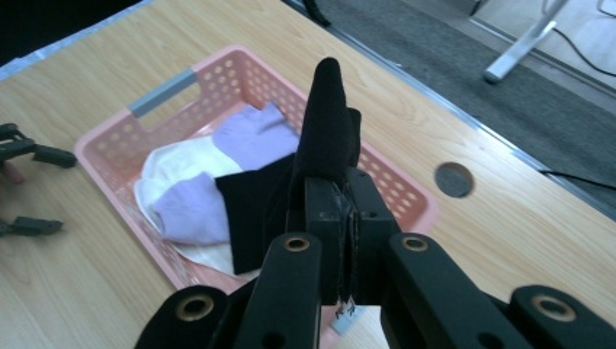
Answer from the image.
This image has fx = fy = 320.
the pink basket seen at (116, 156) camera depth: 34.2 cm
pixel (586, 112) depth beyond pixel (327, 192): 112.2 cm
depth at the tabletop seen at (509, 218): 36.7 cm
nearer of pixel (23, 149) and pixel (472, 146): pixel (23, 149)
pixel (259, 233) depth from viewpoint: 33.3 cm
